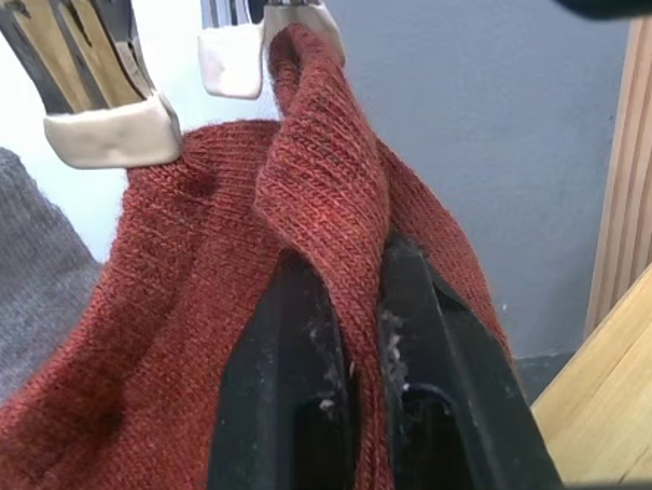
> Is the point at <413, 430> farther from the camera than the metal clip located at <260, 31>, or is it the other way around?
the metal clip located at <260, 31>
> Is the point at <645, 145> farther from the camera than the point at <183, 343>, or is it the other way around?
the point at <645, 145>
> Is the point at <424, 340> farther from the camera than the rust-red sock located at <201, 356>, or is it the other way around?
the rust-red sock located at <201, 356>
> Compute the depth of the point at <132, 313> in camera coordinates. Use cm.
approx. 9.2 centimetres
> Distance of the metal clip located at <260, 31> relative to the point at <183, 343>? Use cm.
approx. 5.7 centimetres
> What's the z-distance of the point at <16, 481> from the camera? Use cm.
approx. 8.4 centimetres
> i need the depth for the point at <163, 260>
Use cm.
approx. 9.5 centimetres
